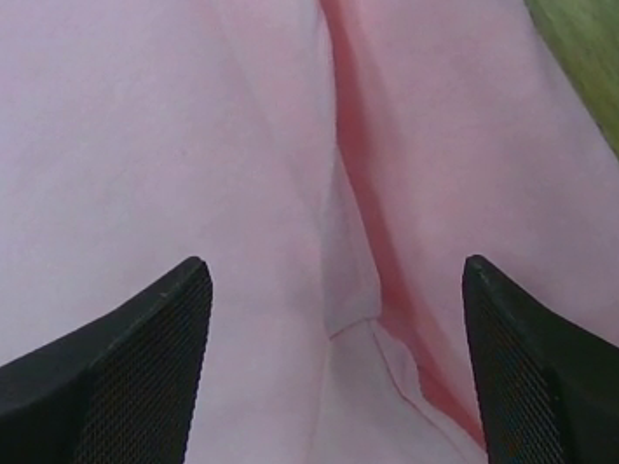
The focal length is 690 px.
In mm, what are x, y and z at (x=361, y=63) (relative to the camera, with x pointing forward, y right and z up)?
(165, 13, 41)

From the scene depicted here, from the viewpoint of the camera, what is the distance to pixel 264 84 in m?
0.17

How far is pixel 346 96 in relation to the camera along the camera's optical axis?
169mm

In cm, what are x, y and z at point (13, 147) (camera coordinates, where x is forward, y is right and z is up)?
(21.6, -9.1, 2.6)

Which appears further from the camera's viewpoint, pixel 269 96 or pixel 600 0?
pixel 269 96

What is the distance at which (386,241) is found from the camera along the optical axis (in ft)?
0.58

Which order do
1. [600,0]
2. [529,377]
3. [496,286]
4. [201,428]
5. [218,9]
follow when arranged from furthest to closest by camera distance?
[201,428] > [218,9] > [600,0] > [496,286] > [529,377]

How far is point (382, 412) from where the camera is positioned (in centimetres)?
19.6

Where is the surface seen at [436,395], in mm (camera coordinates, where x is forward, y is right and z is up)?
(185, 34, -44)

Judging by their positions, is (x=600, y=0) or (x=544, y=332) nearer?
(x=544, y=332)

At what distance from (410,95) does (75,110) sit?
0.333ft

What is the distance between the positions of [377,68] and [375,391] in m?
0.09

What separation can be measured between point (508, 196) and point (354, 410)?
0.08 meters

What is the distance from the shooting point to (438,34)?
15.7cm

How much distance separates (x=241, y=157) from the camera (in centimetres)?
18.9

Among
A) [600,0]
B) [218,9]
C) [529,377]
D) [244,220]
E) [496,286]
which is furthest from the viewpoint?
[244,220]

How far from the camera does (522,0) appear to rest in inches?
5.91

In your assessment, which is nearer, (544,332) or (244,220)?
(544,332)

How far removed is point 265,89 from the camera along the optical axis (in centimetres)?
17.5

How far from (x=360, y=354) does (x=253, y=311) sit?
0.03m

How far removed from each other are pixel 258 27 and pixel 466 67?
5.2cm

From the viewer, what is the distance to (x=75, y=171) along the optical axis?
0.690 ft

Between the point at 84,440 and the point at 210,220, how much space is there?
0.378ft
